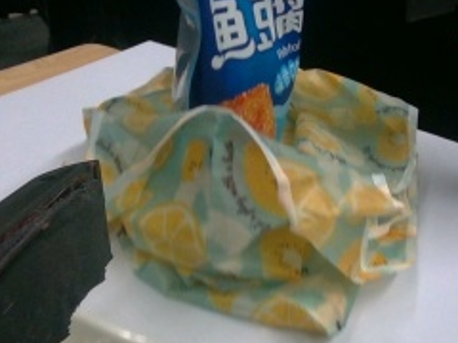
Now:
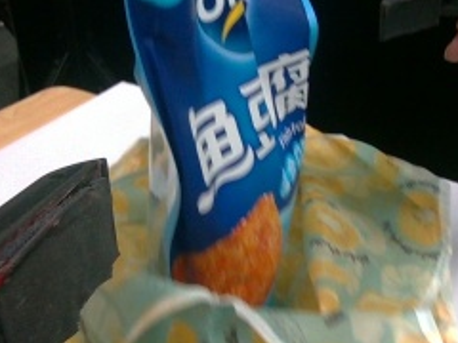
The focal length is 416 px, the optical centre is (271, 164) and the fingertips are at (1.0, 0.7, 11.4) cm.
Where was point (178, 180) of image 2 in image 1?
[199, 40]
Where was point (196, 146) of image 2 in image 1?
[213, 22]
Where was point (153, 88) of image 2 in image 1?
out of view
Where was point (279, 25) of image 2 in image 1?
out of view
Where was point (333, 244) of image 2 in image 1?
[316, 144]
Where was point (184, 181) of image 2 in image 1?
[203, 42]
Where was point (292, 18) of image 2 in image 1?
out of view
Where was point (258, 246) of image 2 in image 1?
[255, 124]
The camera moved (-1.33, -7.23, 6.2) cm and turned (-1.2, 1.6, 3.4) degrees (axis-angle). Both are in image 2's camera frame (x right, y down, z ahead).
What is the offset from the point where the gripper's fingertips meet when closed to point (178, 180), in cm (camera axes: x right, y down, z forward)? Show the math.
Match in image 1: (199, 40)
Lens distortion: small
With the camera's turn undone = (199, 40) rotated by (1.2, -1.6, -3.4) degrees = (179, 35)
Disparity in y = 35 - 180 = -145 px
Pixels from centre = 35 - 164 = -129 px
Depth = (focal length · move down - pixels from centre · move ahead) / disparity = (416 · (-7.23) - (-129) · 6.2) / (-145) = (-3007.68 - (-799.8)) / (-145) = -2207.88 / (-145) = 15.2 cm
Right of the camera = (x - centre x) · depth / focal length = (178 - 271) · 15.2 / 416 = -3.4 cm
Down from the camera = (y - centre y) · depth / focal length = (180 - 164) · 15.2 / 416 = 0.6 cm
From the fingertips = (right, down, depth) - fingertips = (-3.4, 0.6, 15.2) - (1.0, 0.7, 11.4) = (-4.4, -0.1, 3.8) cm
Between the fingers? no
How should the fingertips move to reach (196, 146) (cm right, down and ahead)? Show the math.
Match in image 1: (213, 22)
Lens distortion: small
With the camera's turn undone = (213, 22) rotated by (1.2, -1.6, -3.4) degrees = (192, 16)
Disparity in y = 16 - 146 = -130 px
Pixels from centre = 16 - 164 = -148 px
Depth = (focal length · move down - pixels from centre · move ahead) / disparity = (416 · (-7.23) - (-148) · 6.2) / (-130) = (-3007.68 - (-917.6)) / (-130) = -2090.08 / (-130) = 16.1 cm
Right of the camera = (x - centre x) · depth / focal length = (196 - 271) · 16.1 / 416 = -2.9 cm
Down from the camera = (y - centre y) · depth / focal length = (146 - 164) · 16.1 / 416 = -0.7 cm
From the fingertips = (right, down, depth) - fingertips = (-2.9, -0.7, 16.1) - (1.0, 0.7, 11.4) = (-3.9, -1.4, 4.7) cm
Between the fingers? no
